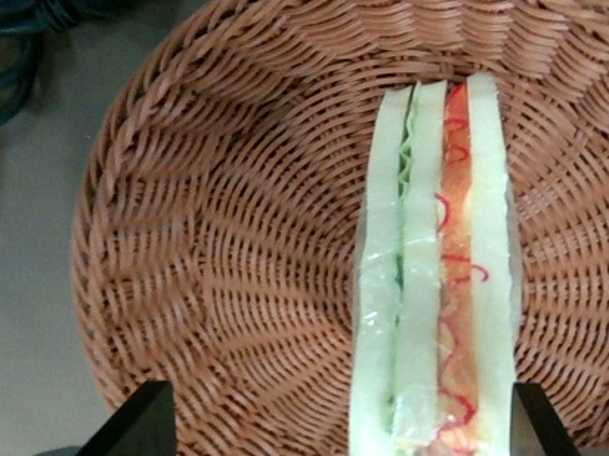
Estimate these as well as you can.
To group a napkin with the basket at pixel x=209, y=186, which side of the photo, left or right, should it be placed on?
Left
With columns numbered from the right edge, is the column shift that would bring the sandwich to the centre negative or positive?
Positive
